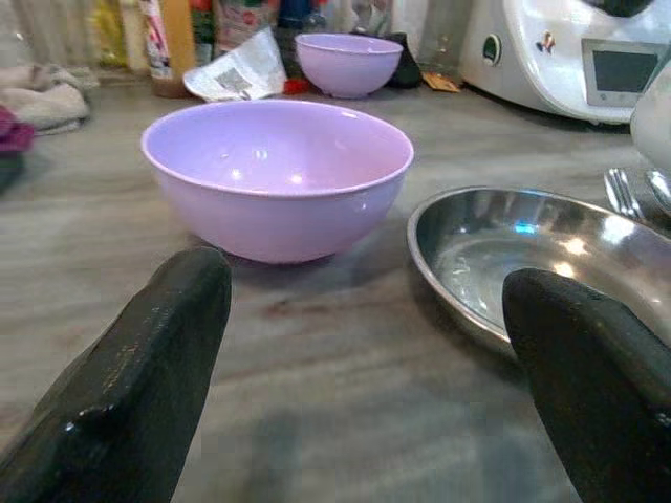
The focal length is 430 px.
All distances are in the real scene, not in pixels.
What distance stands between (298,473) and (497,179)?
309mm

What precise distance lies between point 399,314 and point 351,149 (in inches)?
4.63

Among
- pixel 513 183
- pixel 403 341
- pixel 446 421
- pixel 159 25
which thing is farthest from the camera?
pixel 159 25

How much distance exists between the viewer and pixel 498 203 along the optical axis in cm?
27.4

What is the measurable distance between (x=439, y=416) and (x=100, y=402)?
5.73 inches

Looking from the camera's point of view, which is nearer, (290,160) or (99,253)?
(99,253)

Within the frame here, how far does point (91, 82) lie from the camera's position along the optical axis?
51.5 cm

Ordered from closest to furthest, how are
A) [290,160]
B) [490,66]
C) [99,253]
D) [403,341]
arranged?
[403,341] → [99,253] → [290,160] → [490,66]

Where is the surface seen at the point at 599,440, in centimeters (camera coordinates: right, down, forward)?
(4.2, 3.1, 6.9)

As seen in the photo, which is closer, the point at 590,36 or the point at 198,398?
the point at 198,398

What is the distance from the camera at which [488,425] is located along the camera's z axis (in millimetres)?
170

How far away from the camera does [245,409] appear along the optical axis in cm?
16.8

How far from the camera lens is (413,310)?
0.730ft

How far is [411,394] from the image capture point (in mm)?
180

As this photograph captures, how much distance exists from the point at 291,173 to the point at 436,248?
0.363ft

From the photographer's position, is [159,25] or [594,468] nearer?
[594,468]

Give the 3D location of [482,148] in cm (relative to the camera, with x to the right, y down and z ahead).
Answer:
(14.9, -10.6, 44.4)

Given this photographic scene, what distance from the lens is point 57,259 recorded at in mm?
237

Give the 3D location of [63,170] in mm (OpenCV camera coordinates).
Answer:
(-215, -62, 329)

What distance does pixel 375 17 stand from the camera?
64.2cm

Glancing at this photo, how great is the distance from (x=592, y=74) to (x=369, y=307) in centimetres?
47.4

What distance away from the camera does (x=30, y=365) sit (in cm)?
17.8

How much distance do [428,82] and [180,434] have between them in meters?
0.671
